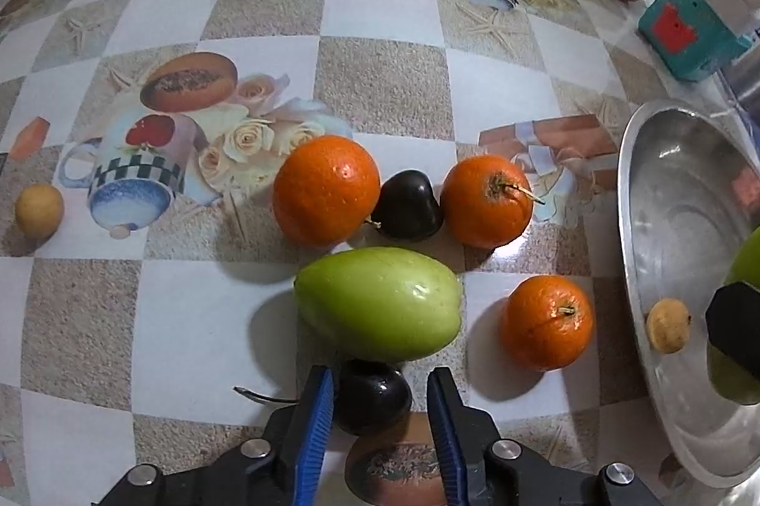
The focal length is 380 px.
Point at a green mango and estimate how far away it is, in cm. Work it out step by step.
Pixel: (388, 305)
Opposite edges: (297, 304), (460, 304)
Span in pixels = 460 - 297 = 163 px
Actual span ≈ 5.3 cm
Distance = focal length · actual span / span in pixels = 380 · 5.3 / 163 = 12.4 cm
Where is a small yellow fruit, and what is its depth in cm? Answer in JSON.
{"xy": [668, 322], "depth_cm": 14.4}
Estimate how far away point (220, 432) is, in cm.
12.7
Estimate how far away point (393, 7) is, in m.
0.186
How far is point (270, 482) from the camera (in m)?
0.068
